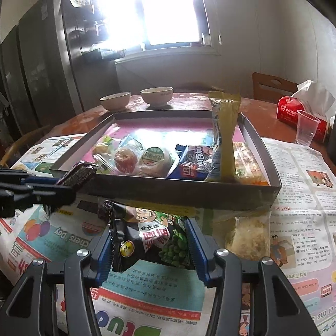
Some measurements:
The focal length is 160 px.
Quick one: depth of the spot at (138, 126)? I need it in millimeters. 345
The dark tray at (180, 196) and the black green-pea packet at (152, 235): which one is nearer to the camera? black green-pea packet
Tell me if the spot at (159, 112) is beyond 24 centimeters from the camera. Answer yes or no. yes
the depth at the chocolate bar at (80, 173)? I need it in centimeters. 14.3
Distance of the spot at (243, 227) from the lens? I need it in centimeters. 11.7
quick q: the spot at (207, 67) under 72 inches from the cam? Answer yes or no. yes
